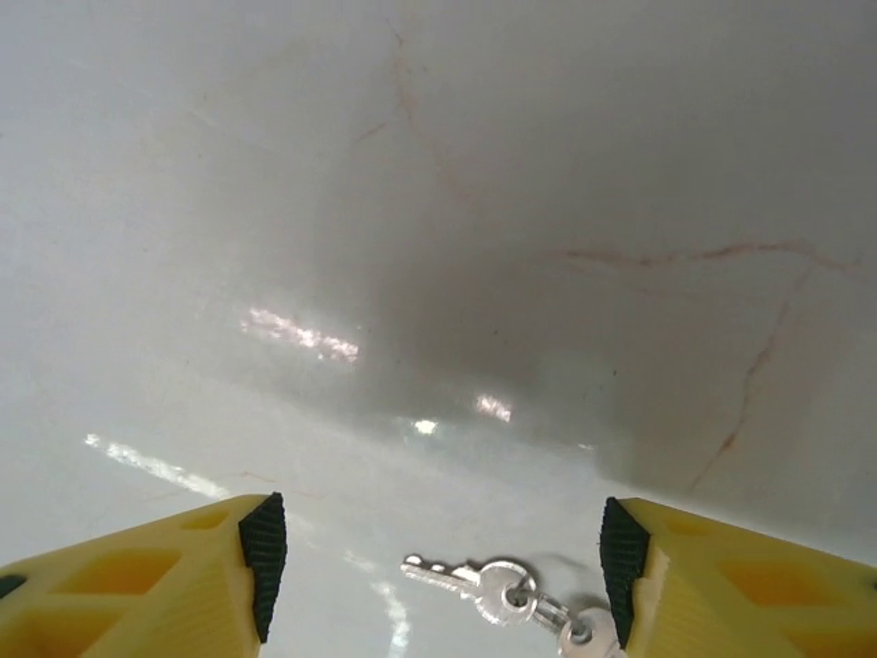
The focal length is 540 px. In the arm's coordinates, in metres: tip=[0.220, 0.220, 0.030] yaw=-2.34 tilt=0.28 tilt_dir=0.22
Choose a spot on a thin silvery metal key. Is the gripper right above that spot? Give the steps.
Thin silvery metal key: pixel (488, 583)
Spot straight below the gripper: (465, 463)
Error right in the image ≈ 0.006 m
Error up in the image ≈ -0.031 m
Image right, in the arm's axes = (cos(yaw), sin(yaw)) = (cos(-2.34), sin(-2.34)) = (-0.696, -0.718)
Image up, in the arm's axes = (-sin(yaw), cos(yaw)) = (0.718, -0.696)
Move = error right * image right + error up * image up = 0.006 * (-0.696, -0.718) + (-0.031) * (0.718, -0.696) = (-0.026, 0.017) m
New position = tip + move = (0.220, 0.220) + (-0.026, 0.017) = (0.194, 0.237) m
Distance to move = sqrt((-0.026)^2 + 0.017^2) = 0.031 m
Lined up (within 0.02 m)? 0.031 >= 0.02, so no
